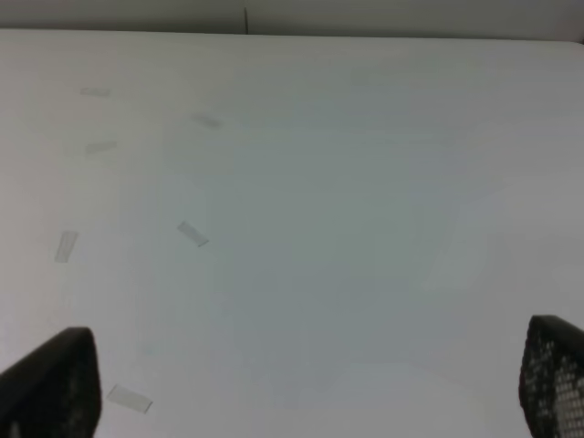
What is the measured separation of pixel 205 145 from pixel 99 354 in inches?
9.07

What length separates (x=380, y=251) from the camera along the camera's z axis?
0.47m

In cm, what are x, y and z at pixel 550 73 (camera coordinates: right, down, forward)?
(28.9, -16.5, 63.2)

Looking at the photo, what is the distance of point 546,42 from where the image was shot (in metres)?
0.68

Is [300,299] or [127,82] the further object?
[127,82]

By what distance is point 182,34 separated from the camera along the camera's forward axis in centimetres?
67.7

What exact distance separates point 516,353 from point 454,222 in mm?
127

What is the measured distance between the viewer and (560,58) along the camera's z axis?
651 mm

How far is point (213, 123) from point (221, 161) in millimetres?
56

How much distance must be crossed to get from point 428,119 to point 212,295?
0.30 m

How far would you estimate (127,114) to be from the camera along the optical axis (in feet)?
1.90

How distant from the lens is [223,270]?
455mm

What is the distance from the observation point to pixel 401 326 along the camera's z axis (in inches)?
16.68

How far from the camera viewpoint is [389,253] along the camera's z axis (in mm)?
468

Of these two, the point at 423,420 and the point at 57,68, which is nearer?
the point at 423,420

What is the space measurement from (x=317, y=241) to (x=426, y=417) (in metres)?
0.17

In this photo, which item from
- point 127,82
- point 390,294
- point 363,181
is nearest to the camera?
point 390,294

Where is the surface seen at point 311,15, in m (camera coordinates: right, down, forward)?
(0.021, -0.248, 0.679)

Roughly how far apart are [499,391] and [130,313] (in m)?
0.28

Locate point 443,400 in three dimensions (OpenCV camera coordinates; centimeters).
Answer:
(10.3, 12.5, 38.7)

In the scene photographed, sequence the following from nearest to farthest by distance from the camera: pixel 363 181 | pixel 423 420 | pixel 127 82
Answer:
pixel 423 420
pixel 363 181
pixel 127 82

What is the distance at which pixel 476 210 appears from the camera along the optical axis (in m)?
0.50

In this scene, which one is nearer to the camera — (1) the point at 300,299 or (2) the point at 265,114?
(1) the point at 300,299
